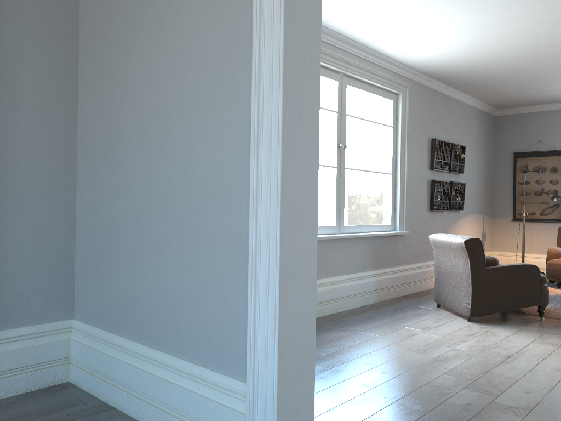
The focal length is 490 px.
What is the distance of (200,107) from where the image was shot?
2125 millimetres

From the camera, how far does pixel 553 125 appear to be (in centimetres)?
766

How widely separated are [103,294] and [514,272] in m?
3.67

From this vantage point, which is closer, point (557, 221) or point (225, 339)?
point (225, 339)

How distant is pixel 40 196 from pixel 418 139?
185 inches

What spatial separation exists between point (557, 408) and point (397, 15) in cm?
324

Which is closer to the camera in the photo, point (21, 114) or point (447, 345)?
point (21, 114)

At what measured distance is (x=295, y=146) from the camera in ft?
6.04

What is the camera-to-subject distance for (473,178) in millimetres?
7575

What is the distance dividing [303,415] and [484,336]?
269 centimetres

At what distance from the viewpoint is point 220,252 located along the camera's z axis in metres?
2.02

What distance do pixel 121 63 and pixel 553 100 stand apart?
6.97 m

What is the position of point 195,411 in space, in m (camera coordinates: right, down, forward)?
(-0.36, 0.87, 2.06)

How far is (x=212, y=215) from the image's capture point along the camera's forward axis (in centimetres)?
206

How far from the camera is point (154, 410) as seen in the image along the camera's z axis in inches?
88.9

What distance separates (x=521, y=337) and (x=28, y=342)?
367 cm

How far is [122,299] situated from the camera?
2538 mm

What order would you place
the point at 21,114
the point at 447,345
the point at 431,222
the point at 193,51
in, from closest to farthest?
the point at 193,51
the point at 21,114
the point at 447,345
the point at 431,222

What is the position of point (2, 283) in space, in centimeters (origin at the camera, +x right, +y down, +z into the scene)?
(-150, 41, 262)

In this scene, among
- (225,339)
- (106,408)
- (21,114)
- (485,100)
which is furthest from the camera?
(485,100)

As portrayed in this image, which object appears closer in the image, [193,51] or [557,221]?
[193,51]

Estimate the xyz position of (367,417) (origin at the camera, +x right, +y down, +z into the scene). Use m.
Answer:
(0.43, 1.05, 2.43)

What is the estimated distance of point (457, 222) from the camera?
714 cm
